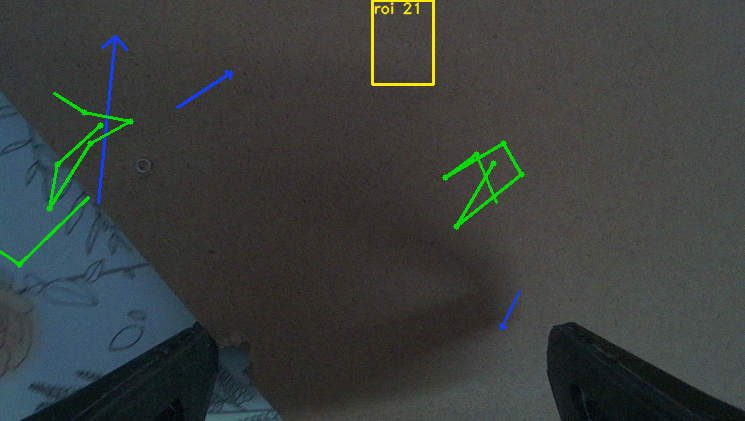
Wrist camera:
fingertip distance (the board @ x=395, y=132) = 6 centimetres
